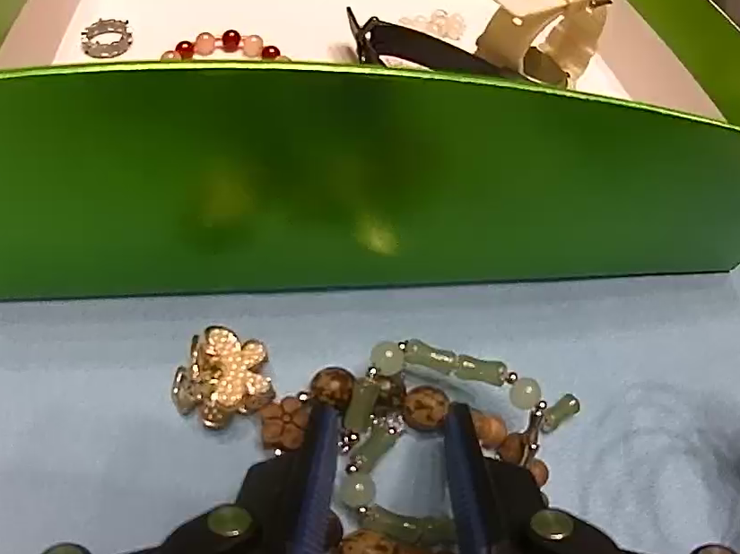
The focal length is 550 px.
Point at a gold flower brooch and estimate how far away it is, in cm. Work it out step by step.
Pixel: (221, 379)
Endpoints: (187, 361), (268, 402)
Span in pixels = √((268 - 187)² + (402 - 361)²) = 91 px
Actual span ≈ 2.1 cm
Depth = focal length · actual span / span in pixels = 550 · 2.1 / 91 = 12.7 cm
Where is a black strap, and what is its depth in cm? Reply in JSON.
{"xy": [413, 47], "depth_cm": 19.9}
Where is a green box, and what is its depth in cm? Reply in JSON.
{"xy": [296, 177], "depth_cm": 11.0}
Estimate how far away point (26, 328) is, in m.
0.122
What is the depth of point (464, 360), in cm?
13.8
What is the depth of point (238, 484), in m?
0.117
